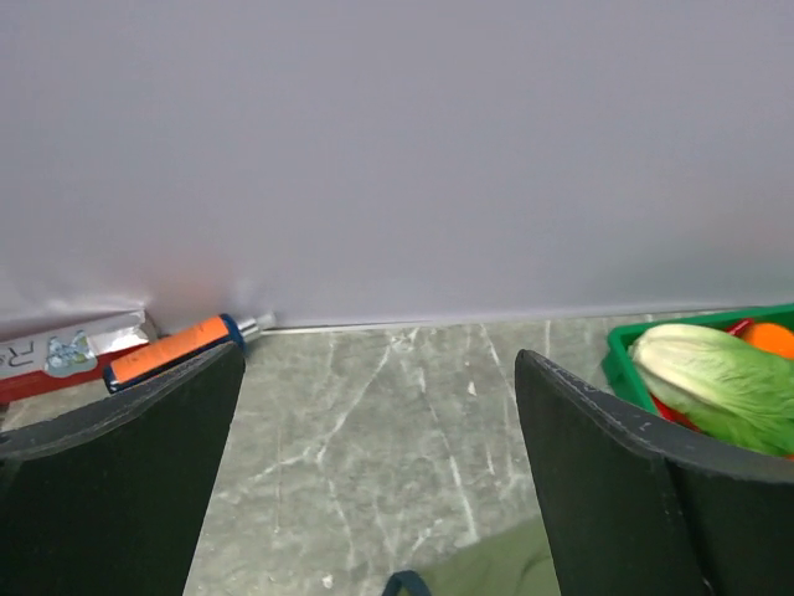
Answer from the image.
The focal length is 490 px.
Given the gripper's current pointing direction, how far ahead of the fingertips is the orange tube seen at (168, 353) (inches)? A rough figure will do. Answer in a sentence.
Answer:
Along the gripper's pointing direction, the orange tube seen at (168, 353) lies ahead of the fingertips by 8 in.
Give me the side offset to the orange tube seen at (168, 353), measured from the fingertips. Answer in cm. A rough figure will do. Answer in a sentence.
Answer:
Centering the tool tip on the orange tube seen at (168, 353) calls for a sideways translation of 23 cm to the left.
